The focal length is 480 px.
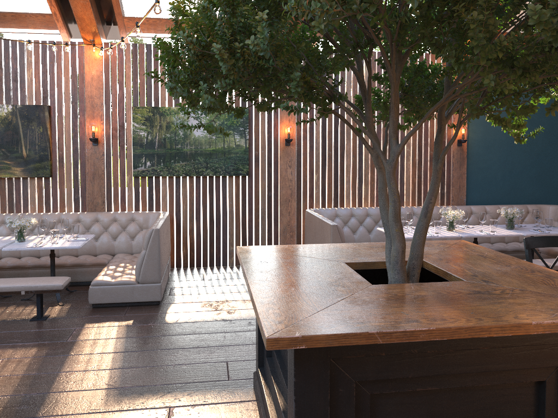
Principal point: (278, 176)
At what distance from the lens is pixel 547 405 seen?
7.18 feet

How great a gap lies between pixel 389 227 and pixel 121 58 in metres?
5.35

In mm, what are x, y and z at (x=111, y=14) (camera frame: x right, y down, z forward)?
(-2275, -2196, 6546)

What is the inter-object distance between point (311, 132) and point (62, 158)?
357cm

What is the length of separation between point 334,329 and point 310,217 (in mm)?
4796

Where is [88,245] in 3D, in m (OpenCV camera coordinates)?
(-2.58, 0.94, 6.53)

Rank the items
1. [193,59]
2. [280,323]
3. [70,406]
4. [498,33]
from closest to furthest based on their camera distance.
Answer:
[280,323], [498,33], [193,59], [70,406]

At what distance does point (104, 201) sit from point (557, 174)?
23.5 feet

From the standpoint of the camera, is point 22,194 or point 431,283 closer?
point 431,283

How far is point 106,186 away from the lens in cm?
685

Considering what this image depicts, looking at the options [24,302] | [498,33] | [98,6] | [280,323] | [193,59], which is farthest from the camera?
[98,6]

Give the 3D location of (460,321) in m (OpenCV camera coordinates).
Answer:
(0.73, 0.58, 1.93)

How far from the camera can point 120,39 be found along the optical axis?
6998mm

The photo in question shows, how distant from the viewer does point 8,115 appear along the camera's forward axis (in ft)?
21.5

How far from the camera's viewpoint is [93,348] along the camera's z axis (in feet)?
13.6

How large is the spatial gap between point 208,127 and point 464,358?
6.71 ft

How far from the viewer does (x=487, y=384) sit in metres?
2.14

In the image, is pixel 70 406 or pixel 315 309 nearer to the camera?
pixel 315 309

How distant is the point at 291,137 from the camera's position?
7045 mm

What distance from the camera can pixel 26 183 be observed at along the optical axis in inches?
263

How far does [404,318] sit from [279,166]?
5.32m

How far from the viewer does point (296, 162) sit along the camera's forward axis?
23.8 ft

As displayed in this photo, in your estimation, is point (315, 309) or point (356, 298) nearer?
point (315, 309)
